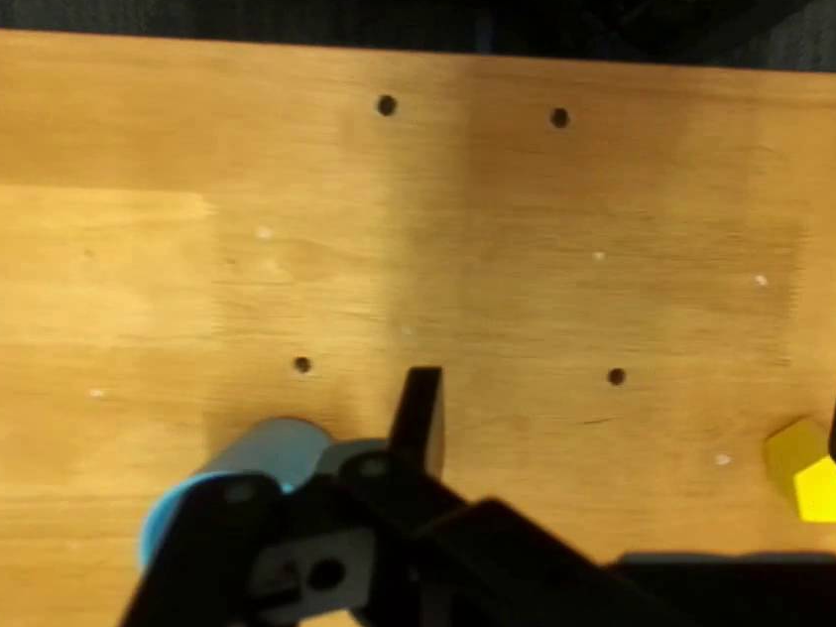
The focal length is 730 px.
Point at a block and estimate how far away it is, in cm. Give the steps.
Pixel: (810, 481)
Opposite edges: (784, 429), (834, 522)
Size in pixels = √((834 − 784)² + (522 − 429)²) = 106 px
True size ≈ 5.3 cm
Depth = focal length × true size / size in pixels = 730 × 5.3 / 106 = 36.5 cm
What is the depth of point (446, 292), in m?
0.375
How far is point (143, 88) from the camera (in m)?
0.346
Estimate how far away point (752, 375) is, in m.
0.392
